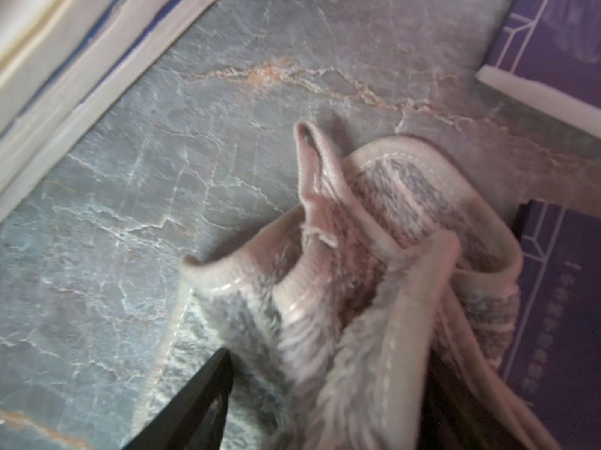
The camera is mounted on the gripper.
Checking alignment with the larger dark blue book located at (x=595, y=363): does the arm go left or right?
right

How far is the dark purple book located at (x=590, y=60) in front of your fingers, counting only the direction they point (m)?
0.046 meters

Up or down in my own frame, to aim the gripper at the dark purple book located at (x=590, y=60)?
up

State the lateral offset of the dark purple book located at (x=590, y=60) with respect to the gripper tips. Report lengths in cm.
right: 9.8 centimeters

